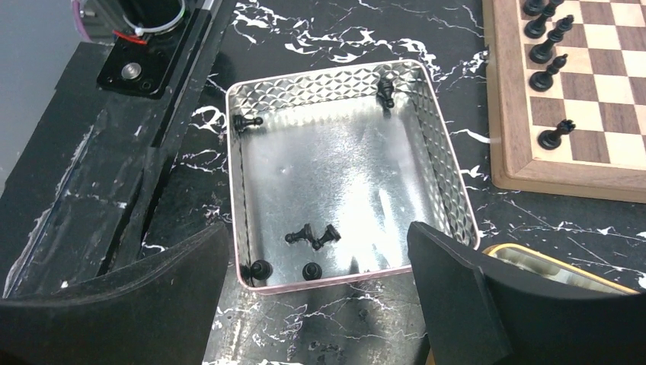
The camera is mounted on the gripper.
> How far from the camera would you say the pink-rimmed metal tin at [343, 168] is? A rough figure will do.
30 centimeters
> Which one is less deep in the scene, the surface at [477, 41] or the surface at [126, 245]?
the surface at [126, 245]
> Is the surface at [588, 116] nearer to the point the photo was taken from than the surface at [467, 45]? Yes or no?
yes
> From this vantage point, how far off is the surface at [596, 221]? A rough figure will do.
28 centimeters
> Find the distance between the surface at [151, 152] and the camera. A rough figure will do.
31 centimeters
> Say whether the surface at [345, 179] is located less than 70 centimeters from the camera that shot this. Yes or no?
yes
> Please compute the straight-line distance between the pink-rimmed metal tin at [343, 168] and the surface at [345, 179]. A rough figure will do.
1 centimeter
